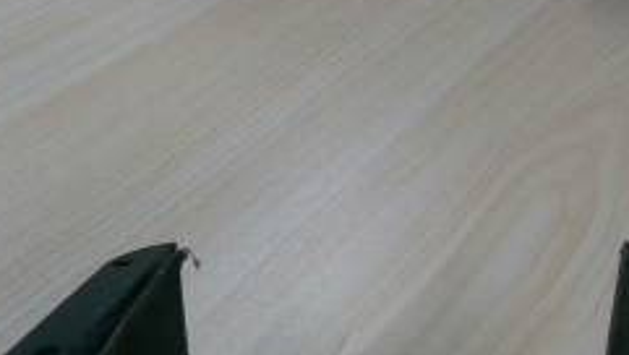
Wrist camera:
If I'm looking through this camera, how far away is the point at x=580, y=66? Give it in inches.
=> 8in
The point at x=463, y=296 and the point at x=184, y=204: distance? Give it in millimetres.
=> 75mm
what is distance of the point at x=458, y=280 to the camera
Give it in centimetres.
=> 14cm
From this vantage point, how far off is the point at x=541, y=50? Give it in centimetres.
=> 21cm
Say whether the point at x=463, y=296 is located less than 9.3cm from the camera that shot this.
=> no
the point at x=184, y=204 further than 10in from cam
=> no
